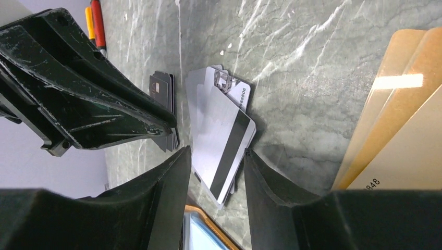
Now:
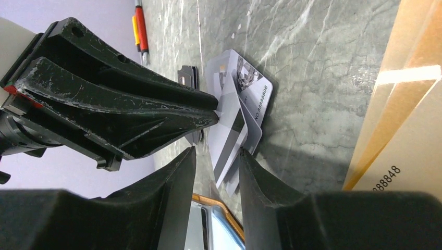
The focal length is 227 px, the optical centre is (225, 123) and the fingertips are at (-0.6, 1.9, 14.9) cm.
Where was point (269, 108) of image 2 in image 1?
[259, 124]
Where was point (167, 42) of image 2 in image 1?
[135, 44]
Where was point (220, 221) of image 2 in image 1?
[199, 226]
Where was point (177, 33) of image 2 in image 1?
[150, 37]
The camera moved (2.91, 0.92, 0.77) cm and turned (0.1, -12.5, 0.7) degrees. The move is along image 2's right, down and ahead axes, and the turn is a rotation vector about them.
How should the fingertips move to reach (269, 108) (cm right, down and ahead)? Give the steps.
Match in image 1: (259, 124)
Lens distortion: small
Without the rotation = (259, 124) rotated by (-0.1, 12.5, -0.7) degrees = (312, 124)
Disparity in x = 312 - 269 = 43 px
Pixels from centre = 312 - 225 = 87 px
Depth = (focal length * move right - pixels from centre * move ahead) / disparity = (227 * 2.91 - 87 * 0.77) / 43 = (660.57 - 66.99) / 43 = 593.58 / 43 = 13.8 cm
Right of the camera = (x - centre x) * depth / focal length = (269 - 225) * 13.8 / 227 = 2.7 cm
Down from the camera = (y - centre y) * depth / focal length = (108 - 123) * 13.8 / 227 = -0.9 cm
From the fingertips = (right, down, depth) - fingertips = (2.7, -0.9, 13.8) - (-0.6, 1.9, 14.9) = (3.3, -2.8, -1.1) cm
Between the fingers? no
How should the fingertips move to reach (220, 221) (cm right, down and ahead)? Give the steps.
Match in image 1: (199, 226)
Lens distortion: small
Without the rotation = (199, 226) rotated by (-0.1, 12.5, -0.7) degrees = (250, 226)
Disparity in x = 250 - 220 = 30 px
Pixels from centre = 250 - 225 = 25 px
Depth = (focal length * move right - pixels from centre * move ahead) / disparity = (227 * 2.91 - 25 * 0.77) / 30 = (660.57 - 19.25) / 30 = 641.32 / 30 = 21.4 cm
Right of the camera = (x - centre x) * depth / focal length = (220 - 225) * 21.4 / 227 = -0.5 cm
Down from the camera = (y - centre y) * depth / focal length = (221 - 123) * 21.4 / 227 = 9.2 cm
From the fingertips = (right, down, depth) - fingertips = (-0.5, 9.2, 21.4) - (-0.6, 1.9, 14.9) = (0.1, 7.3, 6.5) cm
Between the fingers? no
